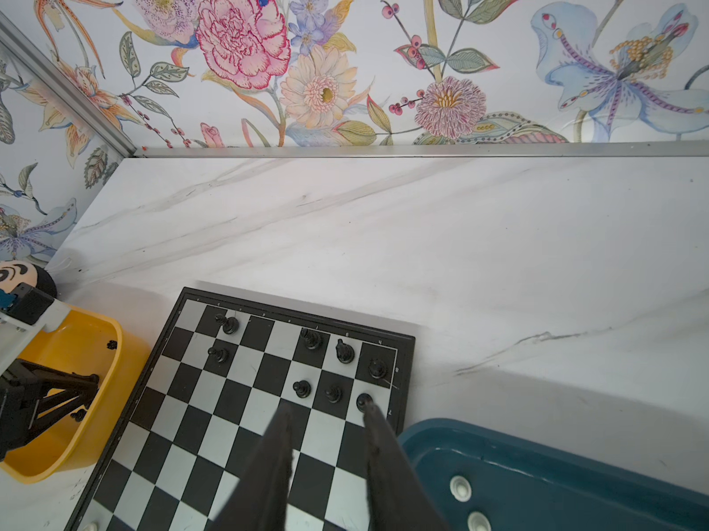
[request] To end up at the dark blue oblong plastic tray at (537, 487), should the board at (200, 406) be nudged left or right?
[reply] right
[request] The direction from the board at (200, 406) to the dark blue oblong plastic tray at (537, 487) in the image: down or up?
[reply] down
